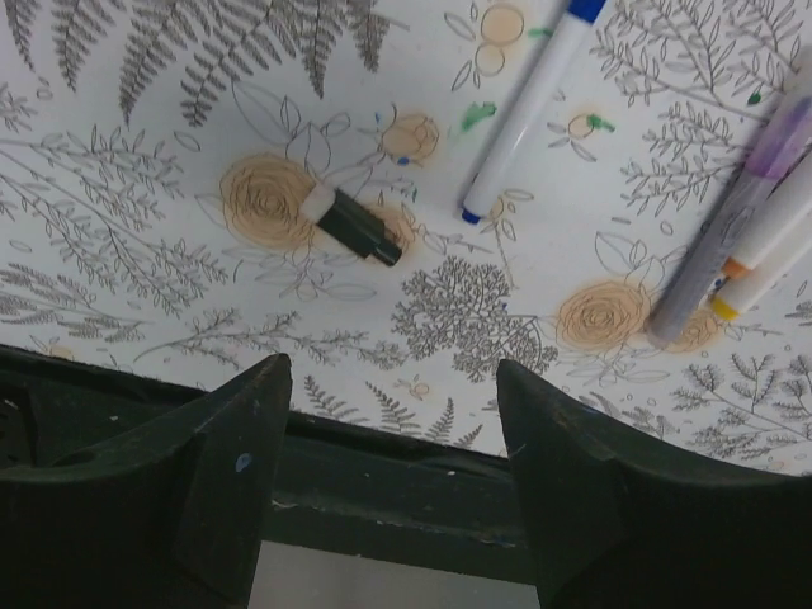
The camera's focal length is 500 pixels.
**Lateral shift needed to align the end effector with the white pen at (x=565, y=51), in meters? Leave out the unit. Positive means right.**
0.051

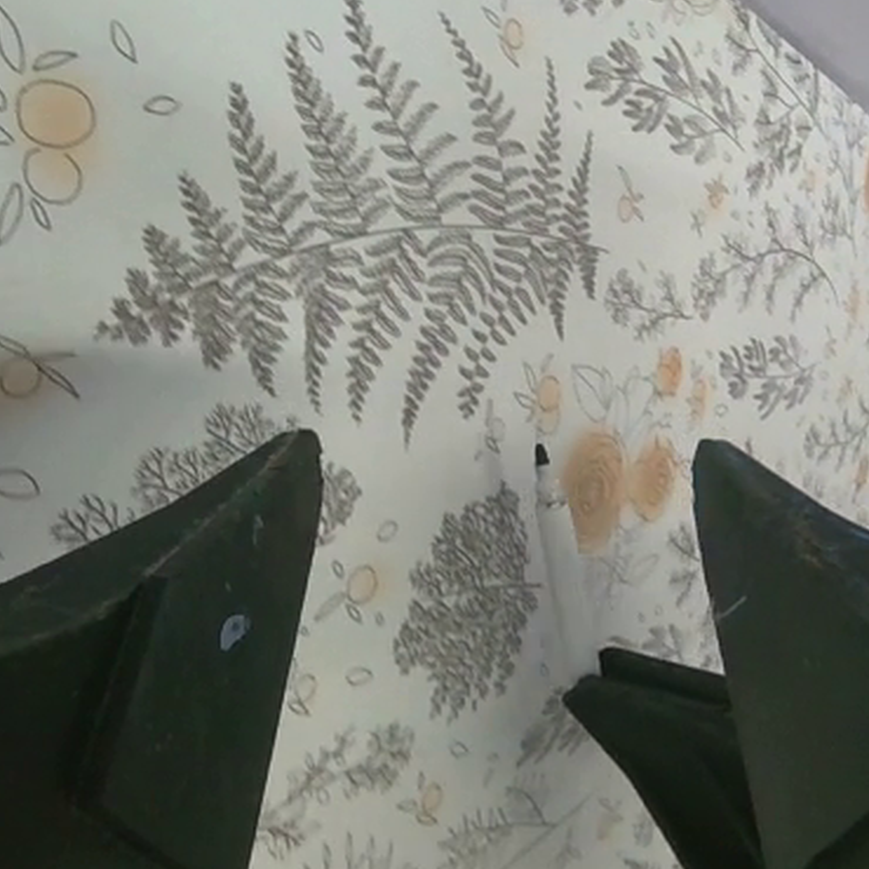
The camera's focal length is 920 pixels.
**Lateral shift needed to align the end effector with the white pen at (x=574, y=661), in meters? Leave out the unit. Use signs: + is right.**
0.019

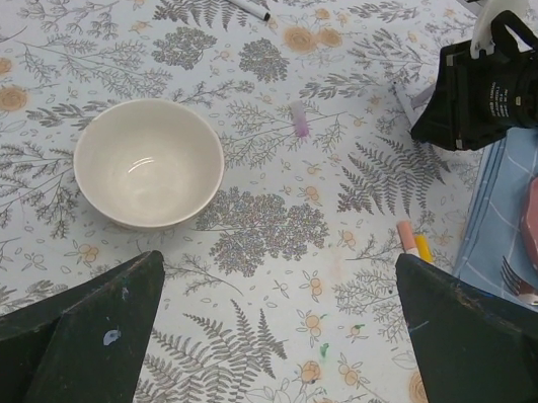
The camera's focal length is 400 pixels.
**Lateral shift needed to align the end effector with the fork at (x=517, y=285), in meters? Leave out the unit. Positive means right.**
0.255

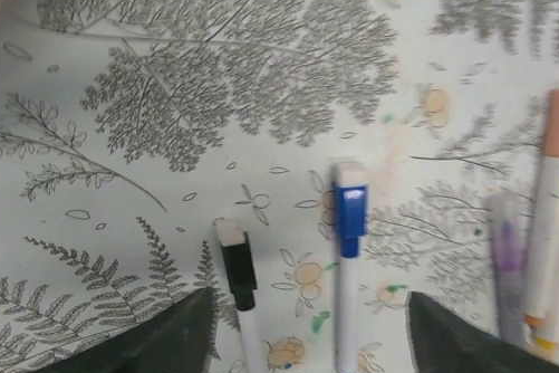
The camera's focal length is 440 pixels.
**Lateral shift needed to align the end effector with the white pen at (x=231, y=237), in meters? Leave out the unit. Positive means right.**
-0.033

